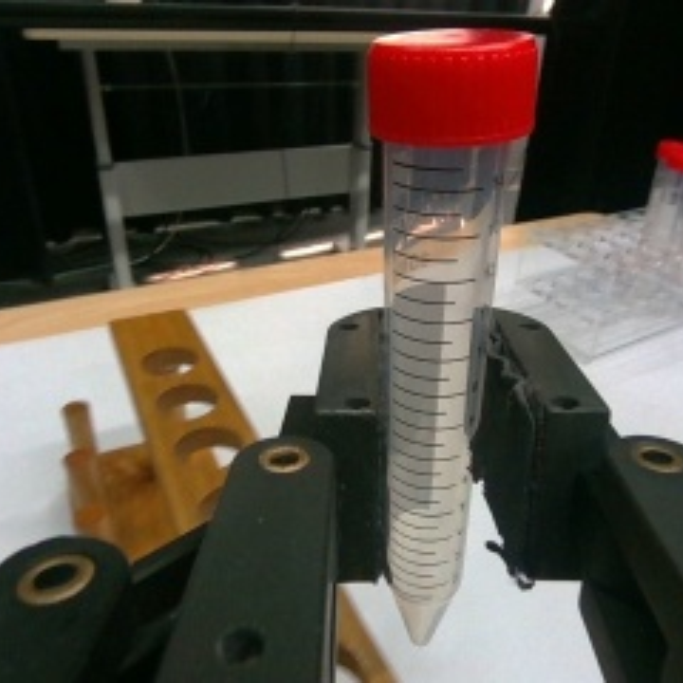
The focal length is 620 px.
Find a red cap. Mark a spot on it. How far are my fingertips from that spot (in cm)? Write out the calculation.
Where the fingertips would meet: at (428, 383), depth ≈ 11.4 cm
Red cap: at (453, 78), depth ≈ 6.3 cm
Forward = object depth − fingertip depth = 6.3 − 11.4 = -5.1 cm
Right of the fingertips ≈ -0.2 cm
Down from the fingertips ≈ -3.5 cm
Total distance = √(forward² + right² + down²) = √((-5.1)² + (-0.2)² + (-3.5)²) = 6.2 cm
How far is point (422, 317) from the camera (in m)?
0.080
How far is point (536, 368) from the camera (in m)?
0.084
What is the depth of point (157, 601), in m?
0.065
